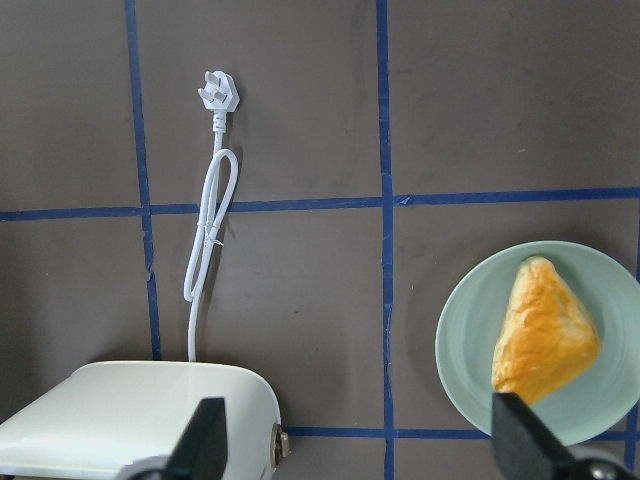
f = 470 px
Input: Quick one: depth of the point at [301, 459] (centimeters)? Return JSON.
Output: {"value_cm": 49}
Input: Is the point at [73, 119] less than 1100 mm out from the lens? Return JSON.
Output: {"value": true}
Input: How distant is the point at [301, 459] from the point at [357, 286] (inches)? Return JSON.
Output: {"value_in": 8}
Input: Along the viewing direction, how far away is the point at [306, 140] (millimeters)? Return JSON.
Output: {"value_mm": 450}
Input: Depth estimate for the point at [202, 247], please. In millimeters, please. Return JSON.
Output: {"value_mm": 473}
